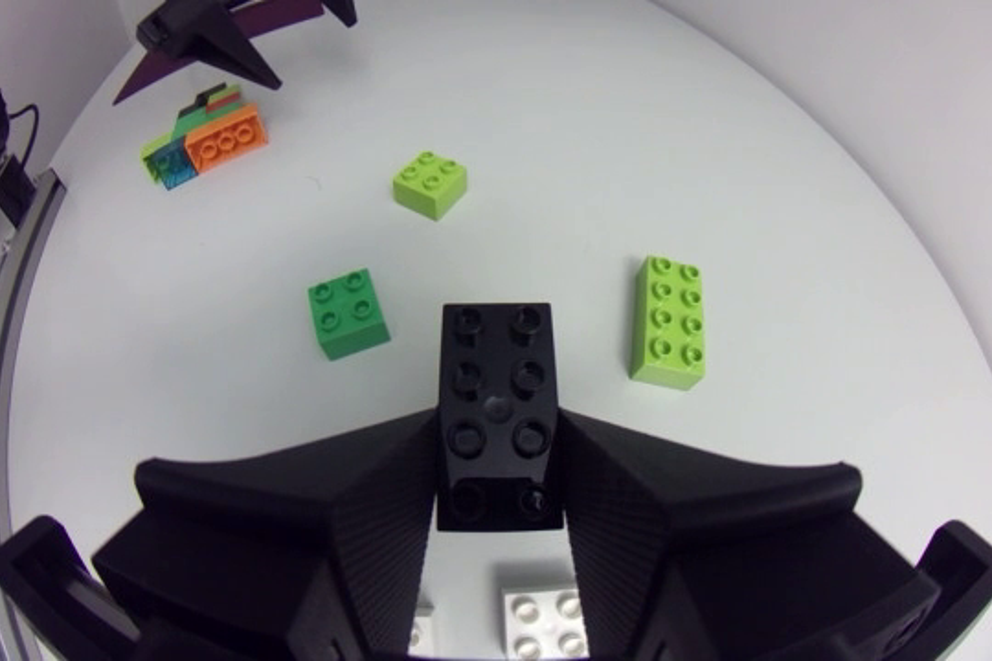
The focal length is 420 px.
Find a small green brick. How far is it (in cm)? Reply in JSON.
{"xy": [430, 184], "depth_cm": 21.7}
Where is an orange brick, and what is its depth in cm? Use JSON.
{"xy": [230, 136], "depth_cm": 24.5}
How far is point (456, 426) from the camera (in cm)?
9.9
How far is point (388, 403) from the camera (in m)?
0.18
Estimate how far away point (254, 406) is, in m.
0.17
